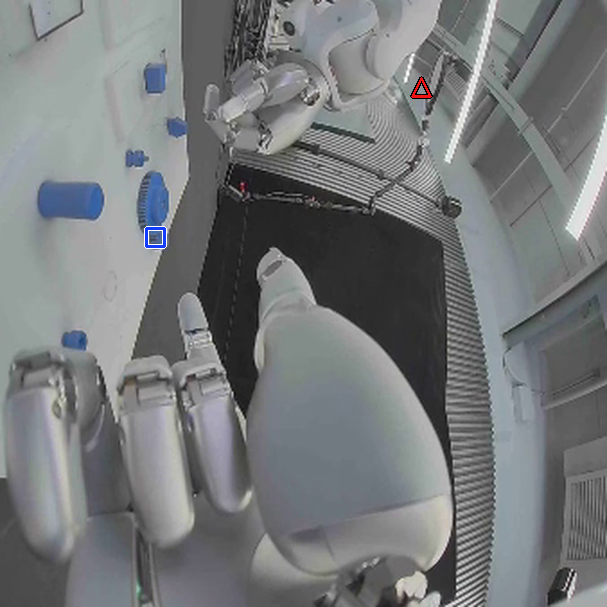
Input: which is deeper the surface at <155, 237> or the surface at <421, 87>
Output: the surface at <421, 87>
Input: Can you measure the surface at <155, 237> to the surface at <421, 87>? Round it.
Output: 4.77 metres
